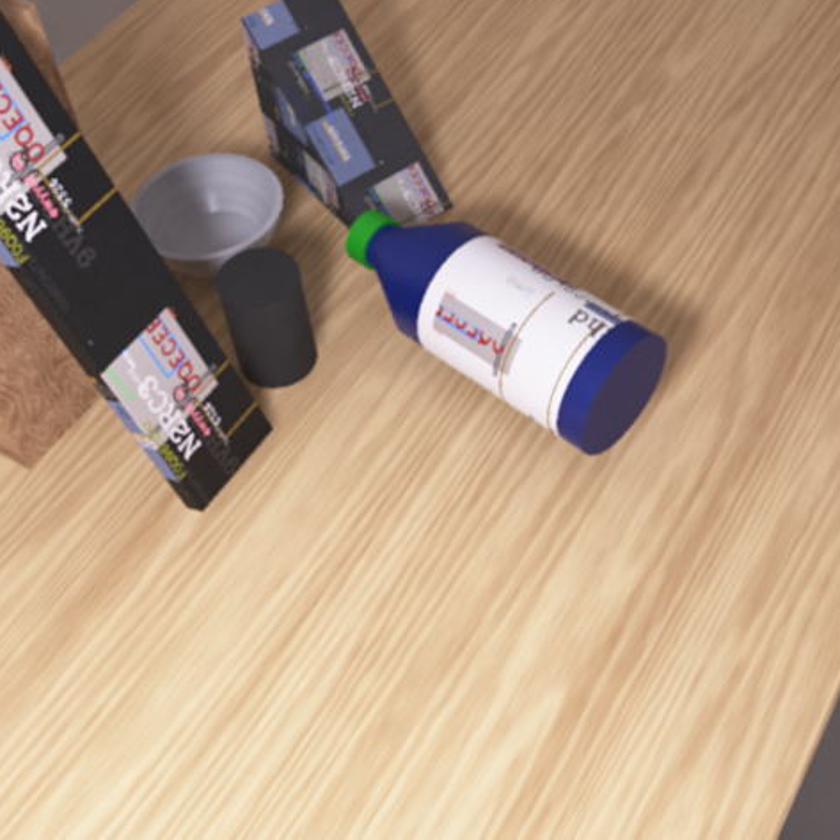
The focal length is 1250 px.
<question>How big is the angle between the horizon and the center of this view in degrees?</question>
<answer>52</answer>
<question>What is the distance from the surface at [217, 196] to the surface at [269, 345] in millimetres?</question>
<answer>144</answer>
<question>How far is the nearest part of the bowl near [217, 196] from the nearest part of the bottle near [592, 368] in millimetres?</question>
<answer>46</answer>
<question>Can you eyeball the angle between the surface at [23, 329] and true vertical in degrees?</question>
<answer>0</answer>
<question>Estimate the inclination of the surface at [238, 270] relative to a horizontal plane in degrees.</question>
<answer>0</answer>
